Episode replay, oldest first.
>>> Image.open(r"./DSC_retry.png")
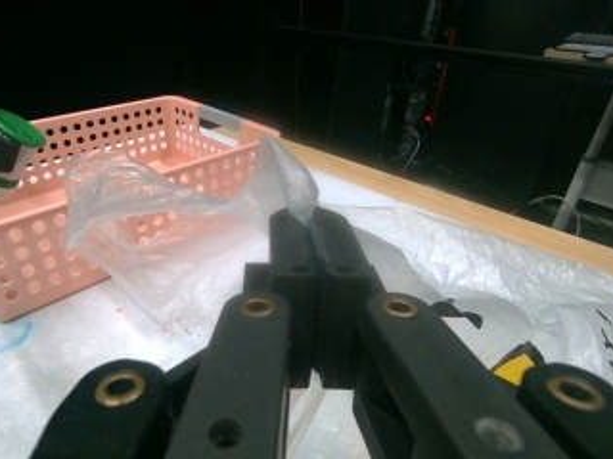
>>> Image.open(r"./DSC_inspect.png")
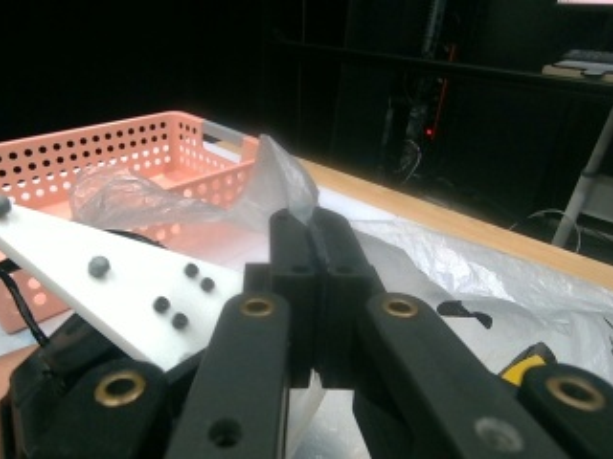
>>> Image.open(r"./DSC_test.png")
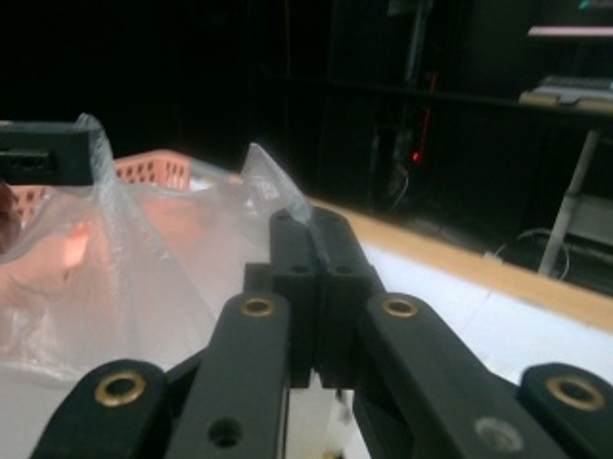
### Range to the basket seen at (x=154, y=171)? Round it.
0.5 metres.

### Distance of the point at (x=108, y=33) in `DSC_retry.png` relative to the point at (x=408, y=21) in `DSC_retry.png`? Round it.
1.2 metres.

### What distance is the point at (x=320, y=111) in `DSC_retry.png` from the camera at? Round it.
1.5 metres.

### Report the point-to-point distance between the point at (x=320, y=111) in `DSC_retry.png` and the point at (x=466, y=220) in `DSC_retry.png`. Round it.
1.1 metres.

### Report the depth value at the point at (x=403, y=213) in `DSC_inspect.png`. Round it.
0.5 metres.

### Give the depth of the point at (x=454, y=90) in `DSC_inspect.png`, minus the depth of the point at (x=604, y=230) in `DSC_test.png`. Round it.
0.4 metres.

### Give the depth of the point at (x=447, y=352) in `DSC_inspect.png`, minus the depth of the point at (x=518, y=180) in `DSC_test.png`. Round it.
-1.6 metres.

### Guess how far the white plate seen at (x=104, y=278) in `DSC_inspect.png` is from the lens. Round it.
0.1 metres.

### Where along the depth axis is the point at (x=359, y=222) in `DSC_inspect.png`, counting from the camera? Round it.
0.5 metres.

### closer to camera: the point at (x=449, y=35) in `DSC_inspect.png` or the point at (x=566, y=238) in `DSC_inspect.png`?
The point at (x=566, y=238) in `DSC_inspect.png`.

